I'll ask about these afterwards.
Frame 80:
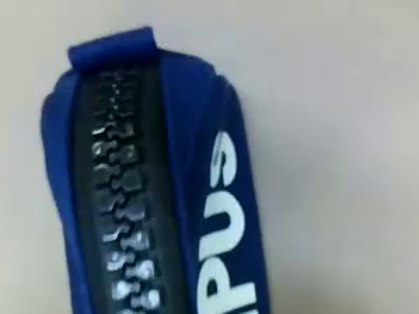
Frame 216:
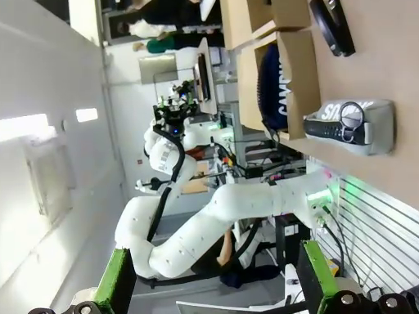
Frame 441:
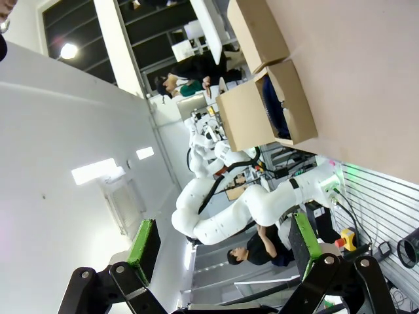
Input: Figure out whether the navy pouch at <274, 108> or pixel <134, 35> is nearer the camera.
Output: The navy pouch at <274, 108>
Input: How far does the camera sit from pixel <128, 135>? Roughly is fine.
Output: Around 420 cm
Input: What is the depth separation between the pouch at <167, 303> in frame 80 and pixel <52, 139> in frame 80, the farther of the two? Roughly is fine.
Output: Around 2 cm
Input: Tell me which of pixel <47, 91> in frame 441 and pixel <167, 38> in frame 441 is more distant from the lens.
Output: Pixel <167, 38> in frame 441
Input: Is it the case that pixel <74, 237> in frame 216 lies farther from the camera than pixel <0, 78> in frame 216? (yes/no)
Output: Yes
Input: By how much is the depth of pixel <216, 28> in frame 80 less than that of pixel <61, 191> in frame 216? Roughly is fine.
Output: 291 cm
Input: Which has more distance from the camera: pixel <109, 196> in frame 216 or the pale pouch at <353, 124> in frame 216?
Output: Pixel <109, 196> in frame 216
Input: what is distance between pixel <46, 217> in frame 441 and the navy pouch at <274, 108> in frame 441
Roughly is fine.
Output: Around 206 cm
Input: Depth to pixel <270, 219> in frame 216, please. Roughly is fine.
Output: Around 283 cm
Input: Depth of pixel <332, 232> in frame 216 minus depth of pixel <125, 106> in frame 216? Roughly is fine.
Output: Around -478 cm
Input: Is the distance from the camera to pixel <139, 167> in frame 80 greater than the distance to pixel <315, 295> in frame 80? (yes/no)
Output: No
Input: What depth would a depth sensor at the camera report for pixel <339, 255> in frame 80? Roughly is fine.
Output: Around 22 cm
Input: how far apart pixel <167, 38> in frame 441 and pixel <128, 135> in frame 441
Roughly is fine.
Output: Around 271 cm
